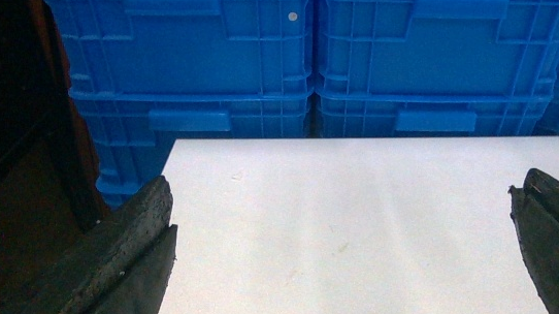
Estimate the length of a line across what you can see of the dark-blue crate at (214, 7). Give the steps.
Physical span ≈ 28.9 cm
Endpoints: (50, 6), (311, 9)
Apparent span = √((311 − 50)² + (9 − 6)²) = 261 px
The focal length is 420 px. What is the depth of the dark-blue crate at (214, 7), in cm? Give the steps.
Distance from the camera = focal length × physical span / apparent span = 420 × 28.9 / 261 = 46.5 cm
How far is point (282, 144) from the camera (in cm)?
52.7
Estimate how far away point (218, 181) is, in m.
0.466
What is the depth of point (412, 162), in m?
0.498
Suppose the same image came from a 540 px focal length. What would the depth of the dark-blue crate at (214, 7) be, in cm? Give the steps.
Distance from the camera = focal length × physical span / apparent span = 540 × 28.9 / 261 = 59.8 cm
